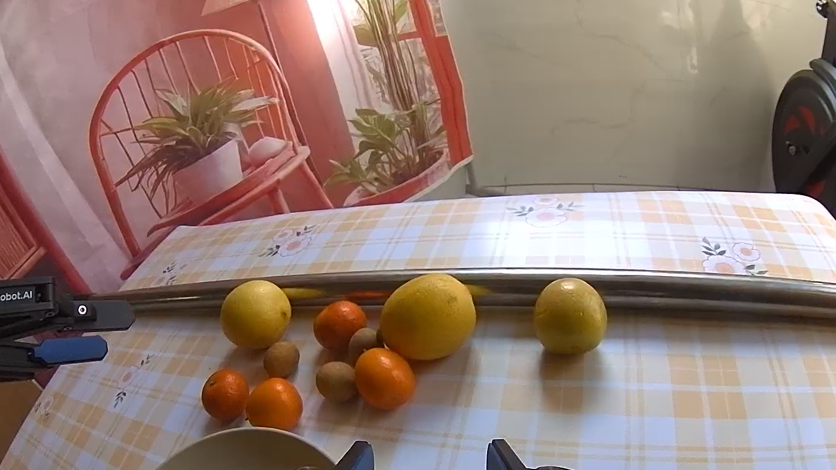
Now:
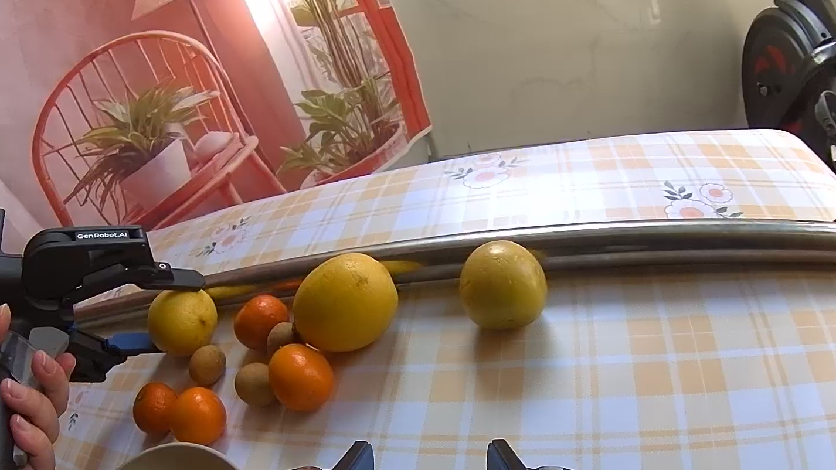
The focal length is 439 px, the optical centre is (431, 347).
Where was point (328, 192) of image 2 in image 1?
[394, 212]
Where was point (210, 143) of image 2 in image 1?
[264, 148]
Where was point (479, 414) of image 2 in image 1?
[545, 423]
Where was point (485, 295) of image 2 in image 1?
[559, 322]
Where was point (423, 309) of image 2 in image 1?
[493, 330]
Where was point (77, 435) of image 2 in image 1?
[124, 413]
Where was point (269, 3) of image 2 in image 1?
[333, 18]
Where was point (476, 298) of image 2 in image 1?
[550, 325]
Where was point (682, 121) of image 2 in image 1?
[711, 172]
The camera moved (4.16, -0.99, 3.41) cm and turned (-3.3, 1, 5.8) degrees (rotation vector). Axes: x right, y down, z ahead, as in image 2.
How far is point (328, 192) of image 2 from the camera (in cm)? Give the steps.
Match in image 1: (394, 212)
Lens distortion: too large to triangulate
Depth by eye ≈ 42.0 cm
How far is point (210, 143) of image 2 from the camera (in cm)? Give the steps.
Match in image 1: (264, 148)
Lens distortion: too large to triangulate
Depth by eye ≈ 71.0 cm
